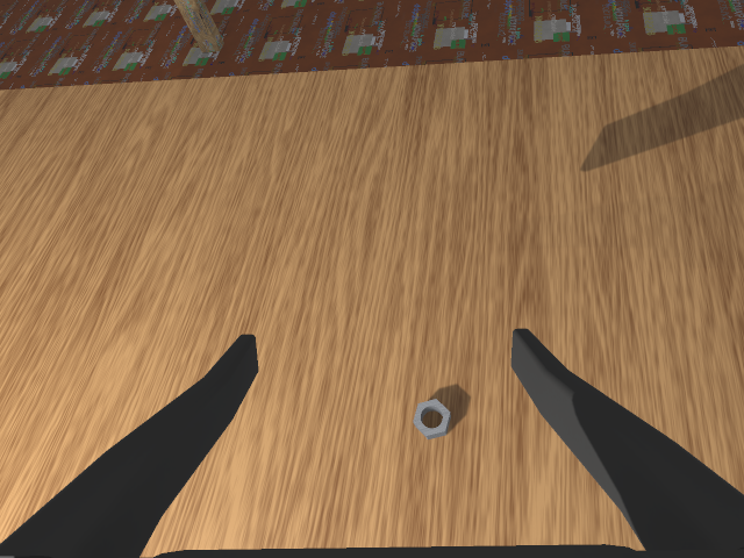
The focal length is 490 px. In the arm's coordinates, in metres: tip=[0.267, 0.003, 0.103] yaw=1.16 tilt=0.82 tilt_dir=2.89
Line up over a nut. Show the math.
Nut: at (427, 408)
Where the gripper would land if lowered vertically: (416, 422)
Gap right in the picture ≈ 0.005 m
Gap up in the picture ≈ 0.008 m
Picture right, in the arm's axes = (cos(yaw), sin(yaw)) = (cos(1.16), sin(1.16)) = (0.399, 0.917)
Picture up, in the arm's axes = (-sin(yaw), cos(yaw)) = (-0.917, 0.399)
Move = gap right · picture right + gap up · picture up = 0.005 · (0.399, 0.917) + 0.008 · (-0.917, 0.399) = (-0.005, 0.008) m
New position = tip + move = (0.267, 0.003) + (-0.005, 0.008) = (0.262, 0.011) m
Distance to move = √((-0.005)² + 0.008²) = 0.009 m
Already lined up (within 0.02 m)? 0.009 < 0.02, so yes
